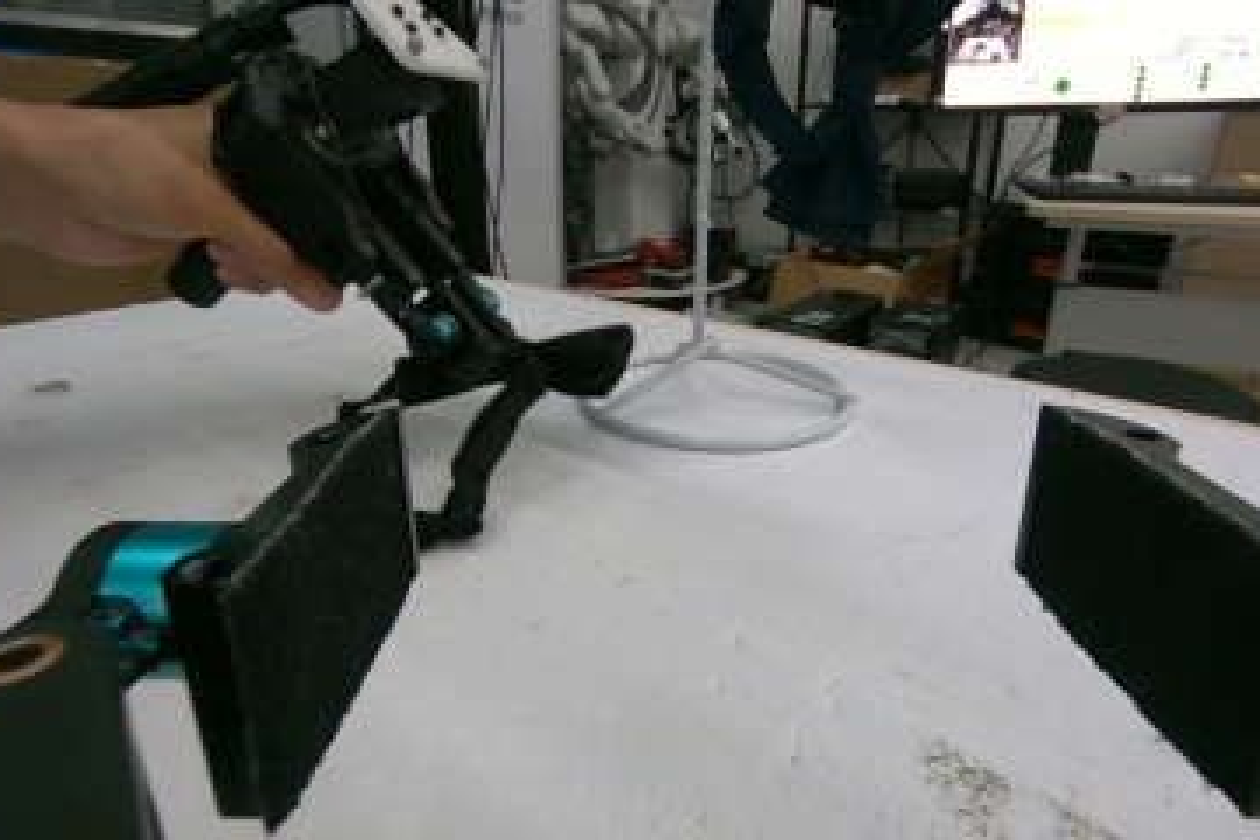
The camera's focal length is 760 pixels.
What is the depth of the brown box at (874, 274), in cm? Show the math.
Actual span ≈ 63.5 cm
Edges: (770, 284), (954, 267)
Span in pixels = √((954 - 770)² + (284 - 267)²) = 185 px
Depth = focal length · actual span / span in pixels = 760 · 63.5 / 185 = 260.9 cm
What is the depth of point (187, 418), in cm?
36.5
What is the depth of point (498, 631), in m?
0.214
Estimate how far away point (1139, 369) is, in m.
1.140
